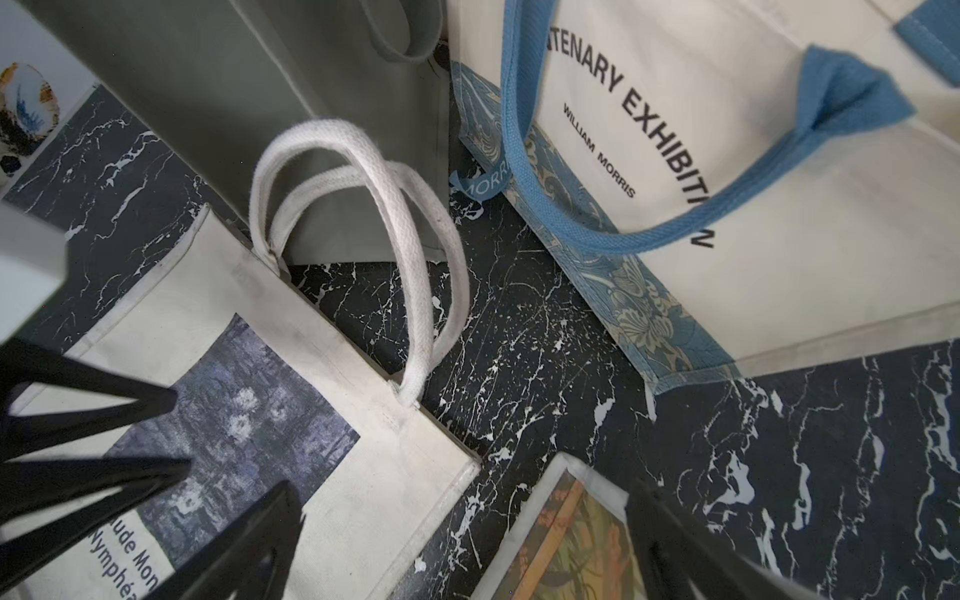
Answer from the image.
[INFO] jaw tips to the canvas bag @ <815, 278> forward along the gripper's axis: 89 mm
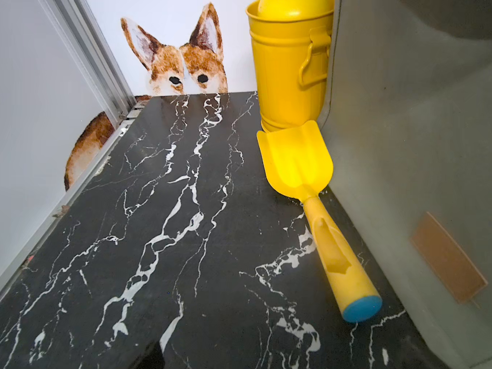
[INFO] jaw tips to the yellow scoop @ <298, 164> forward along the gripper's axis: 178 mm
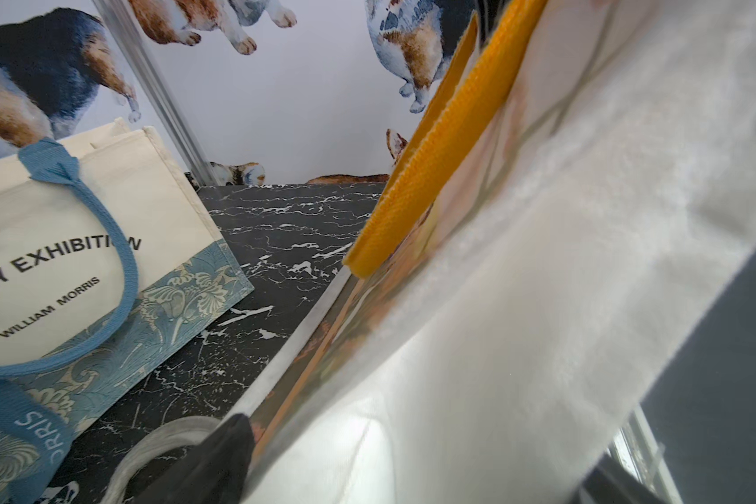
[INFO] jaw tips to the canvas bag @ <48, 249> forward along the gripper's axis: 190 mm
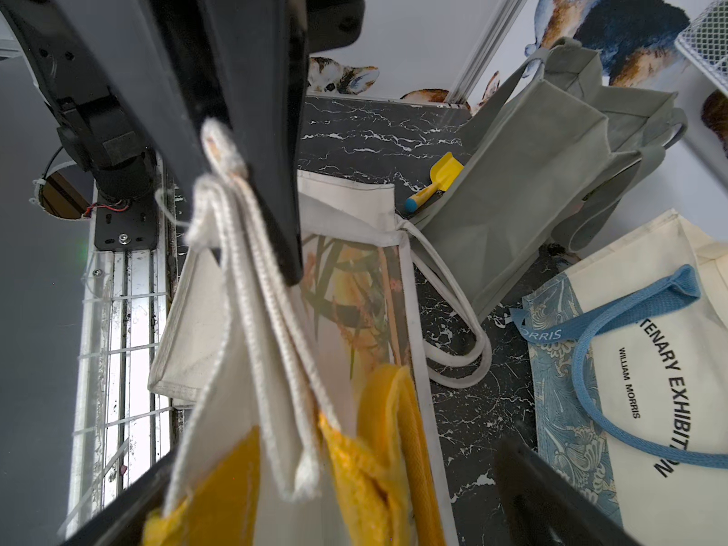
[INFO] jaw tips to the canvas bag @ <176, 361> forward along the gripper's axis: 212 mm
